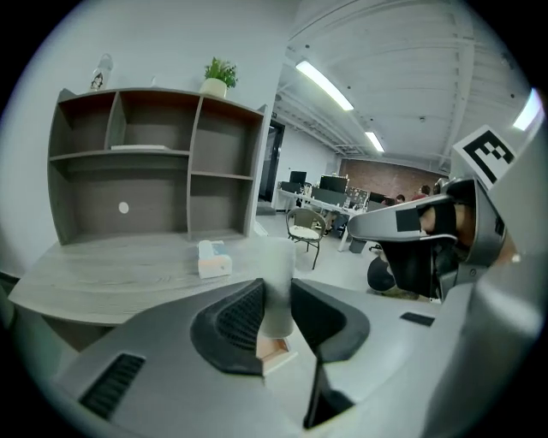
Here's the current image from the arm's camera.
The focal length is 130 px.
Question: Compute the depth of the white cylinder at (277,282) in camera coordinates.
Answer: 10.6 cm

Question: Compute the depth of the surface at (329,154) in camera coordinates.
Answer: 443.4 cm

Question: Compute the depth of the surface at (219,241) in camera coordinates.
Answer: 40.7 cm

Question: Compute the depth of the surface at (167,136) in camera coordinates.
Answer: 37.2 cm

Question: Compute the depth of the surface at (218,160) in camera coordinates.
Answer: 51.8 cm

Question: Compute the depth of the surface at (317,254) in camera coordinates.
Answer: 151.9 cm

